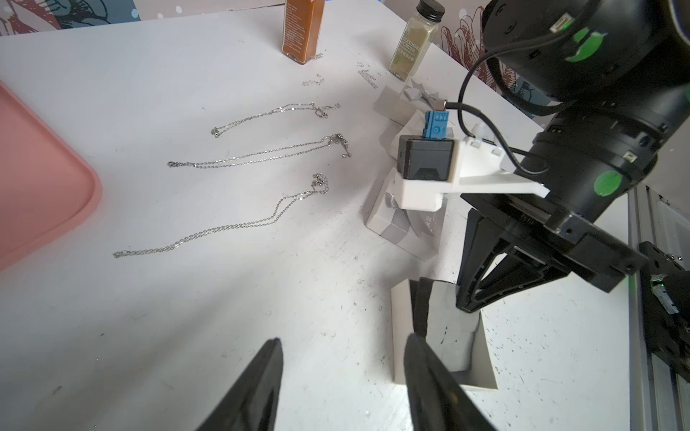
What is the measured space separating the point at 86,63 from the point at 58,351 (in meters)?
0.277

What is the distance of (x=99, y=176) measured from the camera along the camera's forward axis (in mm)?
200

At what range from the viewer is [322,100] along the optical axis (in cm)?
34.8

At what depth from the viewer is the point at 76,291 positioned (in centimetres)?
16.6

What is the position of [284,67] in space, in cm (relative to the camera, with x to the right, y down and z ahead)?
(-8.7, -19.9, 35.9)

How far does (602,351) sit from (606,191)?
0.794 feet

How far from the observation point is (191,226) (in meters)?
0.210

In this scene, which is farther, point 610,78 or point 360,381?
point 360,381

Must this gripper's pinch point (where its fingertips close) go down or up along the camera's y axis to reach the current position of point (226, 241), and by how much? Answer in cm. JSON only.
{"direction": "up", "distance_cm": 2.5}

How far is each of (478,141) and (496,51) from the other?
1.90 inches

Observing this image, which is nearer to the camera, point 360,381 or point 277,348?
point 277,348

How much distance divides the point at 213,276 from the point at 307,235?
0.085 metres

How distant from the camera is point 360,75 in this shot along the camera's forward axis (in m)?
0.410

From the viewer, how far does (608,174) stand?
14.3cm

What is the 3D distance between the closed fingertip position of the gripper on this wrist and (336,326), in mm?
116

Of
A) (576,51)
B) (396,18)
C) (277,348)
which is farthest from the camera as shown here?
(396,18)

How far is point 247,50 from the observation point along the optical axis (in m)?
0.354

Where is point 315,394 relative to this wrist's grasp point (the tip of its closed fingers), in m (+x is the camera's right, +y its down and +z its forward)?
(-0.020, 0.076, 0.082)

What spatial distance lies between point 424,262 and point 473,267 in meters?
0.074

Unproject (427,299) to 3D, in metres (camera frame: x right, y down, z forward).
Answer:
(0.069, 0.068, 0.200)

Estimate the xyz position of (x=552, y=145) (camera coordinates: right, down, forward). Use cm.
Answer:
(14.1, -4.1, 16.3)

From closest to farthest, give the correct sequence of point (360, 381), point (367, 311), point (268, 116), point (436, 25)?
point (360, 381) → point (367, 311) → point (268, 116) → point (436, 25)

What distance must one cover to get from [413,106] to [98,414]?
0.404 meters

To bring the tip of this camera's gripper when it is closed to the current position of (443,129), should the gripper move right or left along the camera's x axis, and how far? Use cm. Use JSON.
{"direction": "right", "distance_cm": 6.4}

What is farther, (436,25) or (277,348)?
(436,25)

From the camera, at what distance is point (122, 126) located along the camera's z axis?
23.7 cm

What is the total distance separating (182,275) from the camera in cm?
19.0
